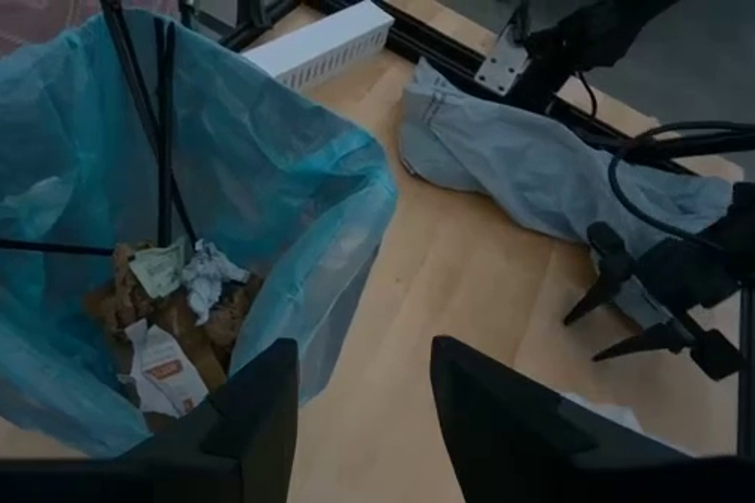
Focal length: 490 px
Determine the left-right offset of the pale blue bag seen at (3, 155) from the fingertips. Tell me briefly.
Should be 17.4cm to the left.
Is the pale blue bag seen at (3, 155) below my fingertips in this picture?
No.
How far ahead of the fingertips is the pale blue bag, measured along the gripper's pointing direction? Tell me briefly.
Close to 15.2cm.
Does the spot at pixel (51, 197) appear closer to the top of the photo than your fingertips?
Yes.
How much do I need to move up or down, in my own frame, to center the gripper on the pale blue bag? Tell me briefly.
Nudge it 2.9cm up.
